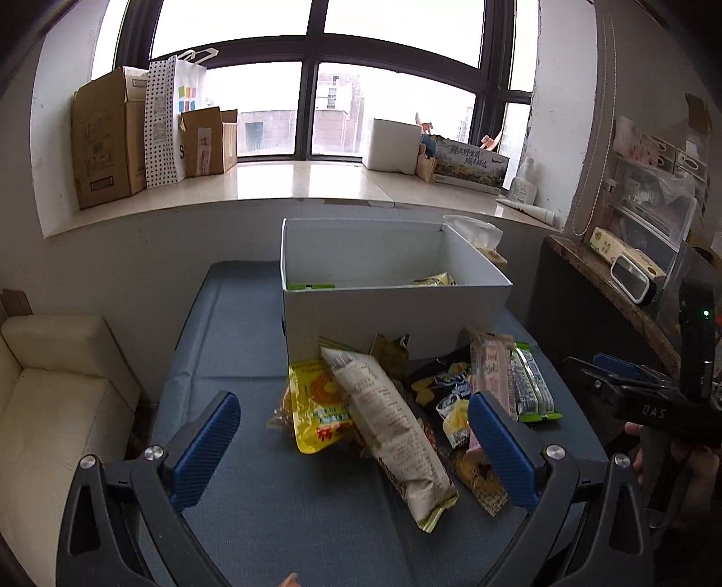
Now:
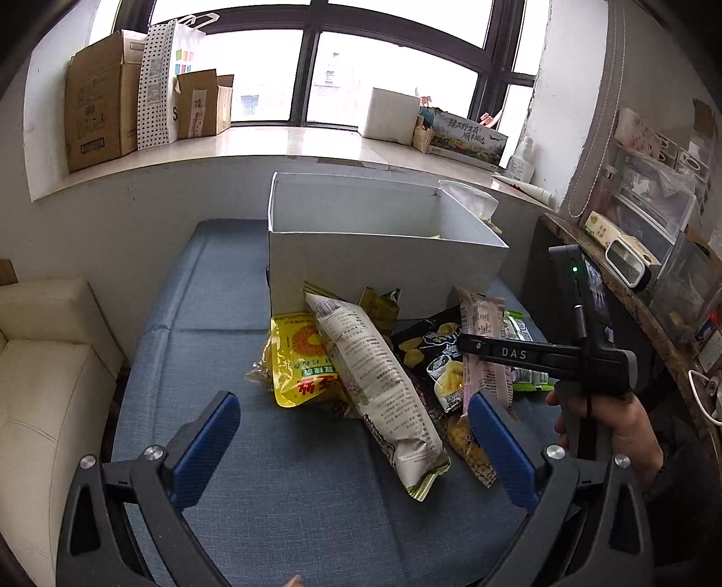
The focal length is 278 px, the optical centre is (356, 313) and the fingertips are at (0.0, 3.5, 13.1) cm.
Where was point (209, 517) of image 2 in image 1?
[236, 548]
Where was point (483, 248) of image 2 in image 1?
[488, 288]
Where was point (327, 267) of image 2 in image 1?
[339, 319]
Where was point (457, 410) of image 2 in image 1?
[464, 445]
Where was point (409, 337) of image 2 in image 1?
[421, 377]
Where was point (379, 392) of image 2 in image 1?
[391, 438]
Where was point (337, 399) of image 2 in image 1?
[353, 442]
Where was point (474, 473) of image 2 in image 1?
[481, 503]
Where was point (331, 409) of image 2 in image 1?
[348, 451]
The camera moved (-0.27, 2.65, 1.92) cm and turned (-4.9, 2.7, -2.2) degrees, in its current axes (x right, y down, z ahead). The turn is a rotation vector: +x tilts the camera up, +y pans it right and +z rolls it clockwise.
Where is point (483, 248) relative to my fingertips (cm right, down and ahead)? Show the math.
Same point in image 1: (488, 288)
Lens distortion: too large to triangulate
Depth by eye ~ 29.9 cm
Right of the camera ~ 15.1 cm
Down from the camera ~ -7.7 cm
From the fingertips = (right, down, depth) - fingertips = (15.1, -7.7, 29.9) - (0.0, 3.5, 13.1) = (15.1, -11.2, 16.8) cm
Between the fingers? no
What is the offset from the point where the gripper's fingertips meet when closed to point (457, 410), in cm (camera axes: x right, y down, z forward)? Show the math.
Same point in image 1: (464, 445)
Lens distortion: too large to triangulate
Depth by eye ~ 24.0 cm
Right of the camera ~ 9.6 cm
Down from the camera ~ 9.3 cm
From the fingertips = (right, down, depth) - fingertips = (9.6, 9.3, 24.0) - (0.0, 3.5, 13.1) = (9.6, 5.8, 10.9) cm
Between the fingers? no
